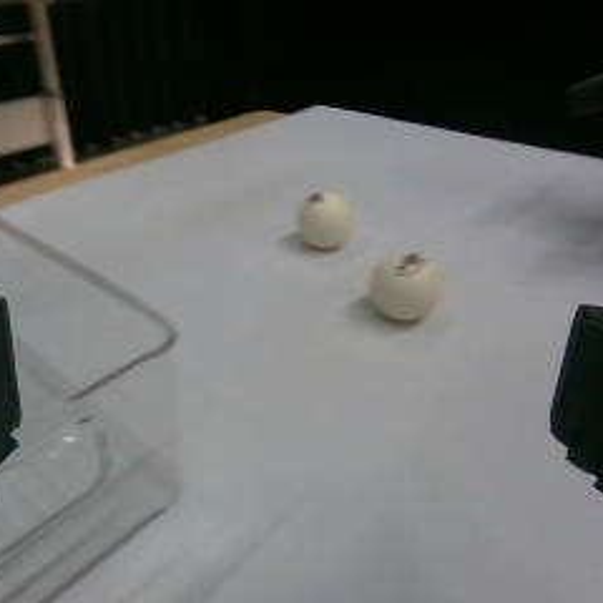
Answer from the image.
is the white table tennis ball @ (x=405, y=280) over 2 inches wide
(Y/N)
N

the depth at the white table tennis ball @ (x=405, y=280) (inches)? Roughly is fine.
12 inches

